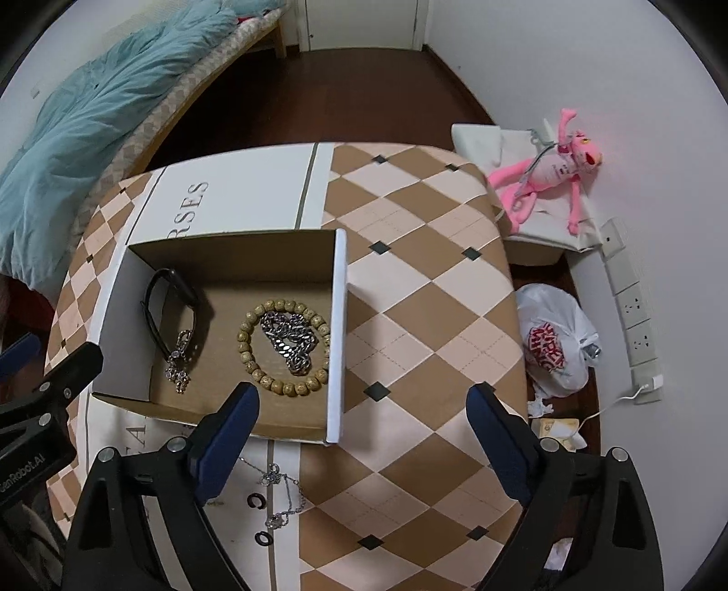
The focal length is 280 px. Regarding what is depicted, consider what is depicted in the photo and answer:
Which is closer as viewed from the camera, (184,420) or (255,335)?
(184,420)

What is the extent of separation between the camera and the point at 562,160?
48.9 cm

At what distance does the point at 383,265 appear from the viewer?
0.23 m

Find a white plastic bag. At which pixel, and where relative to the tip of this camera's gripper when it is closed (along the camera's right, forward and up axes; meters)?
(555,341), offset (0.392, 0.337, -0.029)

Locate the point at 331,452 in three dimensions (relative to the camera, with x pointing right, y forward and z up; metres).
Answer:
(-0.021, 0.180, -0.101)

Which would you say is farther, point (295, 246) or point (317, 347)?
point (317, 347)

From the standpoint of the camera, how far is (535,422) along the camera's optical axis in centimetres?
54.0

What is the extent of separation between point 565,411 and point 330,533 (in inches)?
28.25

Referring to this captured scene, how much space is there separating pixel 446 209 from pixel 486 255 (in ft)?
0.20

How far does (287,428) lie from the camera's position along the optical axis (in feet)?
0.56

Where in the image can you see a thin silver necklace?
(271, 476)

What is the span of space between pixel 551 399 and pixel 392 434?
640mm

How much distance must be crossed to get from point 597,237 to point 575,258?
0.400 ft

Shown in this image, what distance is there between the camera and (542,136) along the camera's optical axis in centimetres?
57.9

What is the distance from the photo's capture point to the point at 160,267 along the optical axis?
0.19 m

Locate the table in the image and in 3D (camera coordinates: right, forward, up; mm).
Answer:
[423, 291], at (51, 224, 14)

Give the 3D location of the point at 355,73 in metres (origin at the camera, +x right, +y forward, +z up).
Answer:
(-0.034, 1.211, 1.382)

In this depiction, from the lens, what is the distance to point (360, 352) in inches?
8.11

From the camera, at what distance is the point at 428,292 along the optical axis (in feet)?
0.73

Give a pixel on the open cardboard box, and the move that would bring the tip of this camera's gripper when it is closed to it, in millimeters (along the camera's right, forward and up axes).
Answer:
(337,337), offset (-13, 8, 23)

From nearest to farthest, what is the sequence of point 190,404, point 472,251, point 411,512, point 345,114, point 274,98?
point 411,512 → point 190,404 → point 472,251 → point 345,114 → point 274,98
